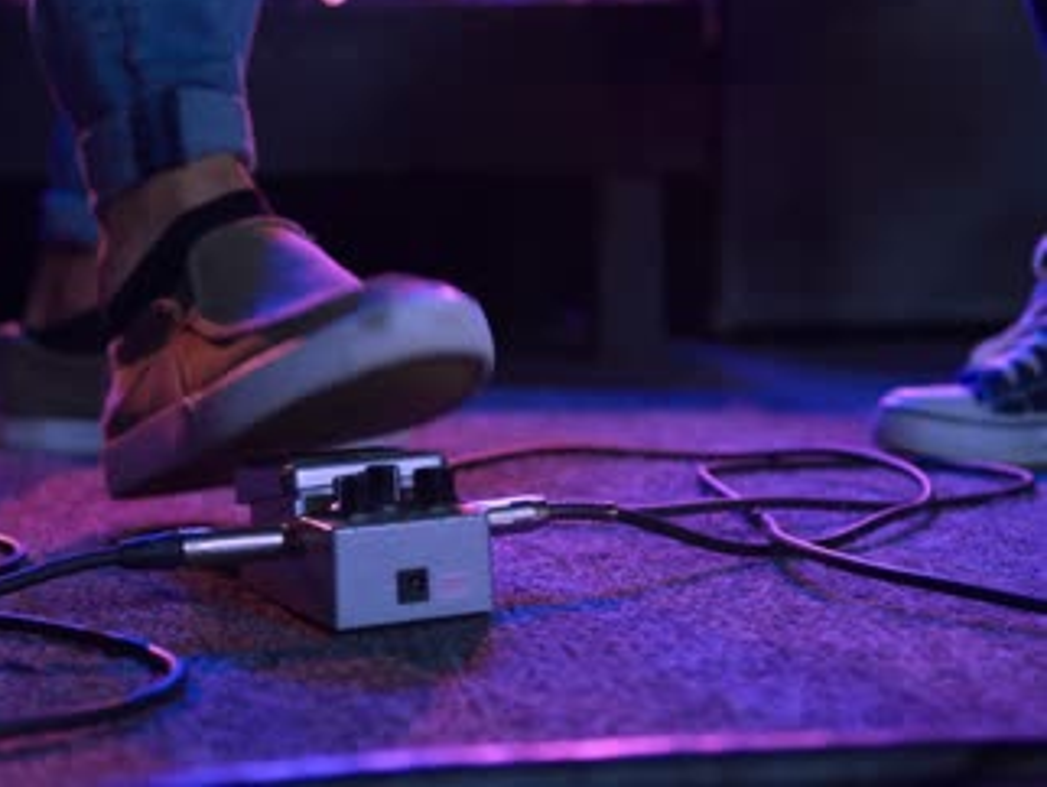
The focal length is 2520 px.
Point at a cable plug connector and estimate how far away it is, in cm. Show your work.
Position in the image: (199, 547)
Edge pixels: (118, 554), (287, 544)
Size in pixels = √((287 − 118)² + (554 − 544)²) = 169 px
Actual size ≈ 7.8 cm
Depth = focal length × actual size / size in pixels = 2520 × 7.8 / 169 = 116.3 cm
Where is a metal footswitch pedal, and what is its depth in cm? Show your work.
Position in the image: (369, 538)
Edge pixels: (238, 499), (489, 567)
Size in pixels = √((489 − 238)² + (567 − 499)²) = 260 px
Actual size ≈ 12.0 cm
Depth = focal length × actual size / size in pixels = 2520 × 12.0 / 260 = 116.3 cm
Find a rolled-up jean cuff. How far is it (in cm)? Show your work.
Position in the image: (164, 138)
Edge pixels: (82, 157), (248, 112)
Size in pixels = √((248 − 82)² + (157 − 112)²) = 172 px
Actual size ≈ 9.3 cm
Depth = focal length × actual size / size in pixels = 2520 × 9.3 / 172 = 136.3 cm
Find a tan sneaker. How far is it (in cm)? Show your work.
Position in the image: (278, 359)
Edge pixels: (108, 398), (482, 313)
Size in pixels = √((482 − 108)² + (398 − 313)²) = 384 px
Actual size ≈ 19.2 cm
Depth = focal length × actual size / size in pixels = 2520 × 19.2 / 384 = 126.0 cm
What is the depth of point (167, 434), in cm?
131.6
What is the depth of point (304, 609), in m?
1.193
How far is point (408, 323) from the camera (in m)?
1.214
